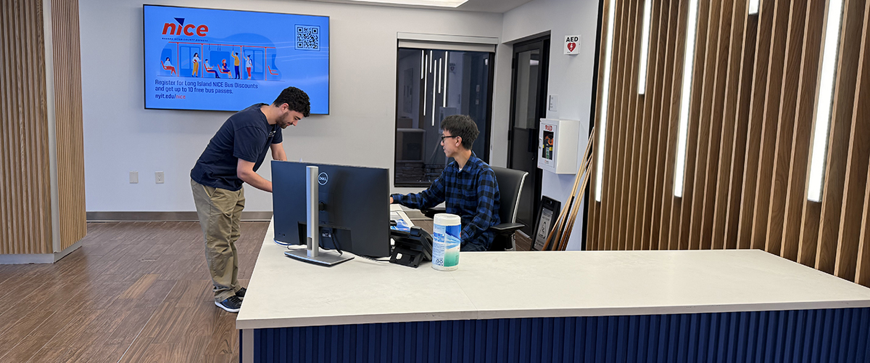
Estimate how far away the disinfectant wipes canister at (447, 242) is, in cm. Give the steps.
Edges: (447, 213), (445, 271)
True span ~ 20.9 cm
Span in pixels = sqrt((447 - 445)**2 + (271 - 213)**2) = 58 px
Focal length ~ 590 px
Depth = focal length * true span / span in pixels = 590 * 20.9 / 58 = 212.6 cm
